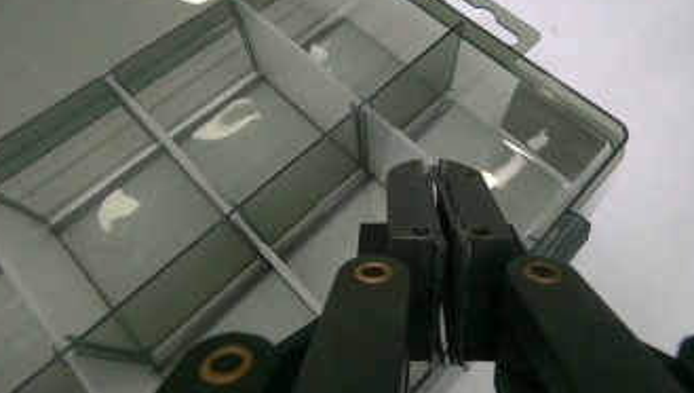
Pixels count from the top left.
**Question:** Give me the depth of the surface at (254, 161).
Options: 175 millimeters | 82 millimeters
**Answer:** 175 millimeters

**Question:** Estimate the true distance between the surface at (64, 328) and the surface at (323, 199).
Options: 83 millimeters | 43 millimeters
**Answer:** 83 millimeters

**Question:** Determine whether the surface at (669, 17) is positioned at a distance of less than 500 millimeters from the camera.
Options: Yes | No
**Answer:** Yes

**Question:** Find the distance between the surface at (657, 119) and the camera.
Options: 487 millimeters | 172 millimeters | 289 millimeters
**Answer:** 172 millimeters

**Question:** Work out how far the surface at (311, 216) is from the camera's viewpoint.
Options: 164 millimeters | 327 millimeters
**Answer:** 164 millimeters

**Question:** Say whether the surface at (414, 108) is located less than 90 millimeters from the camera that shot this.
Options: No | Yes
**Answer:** No

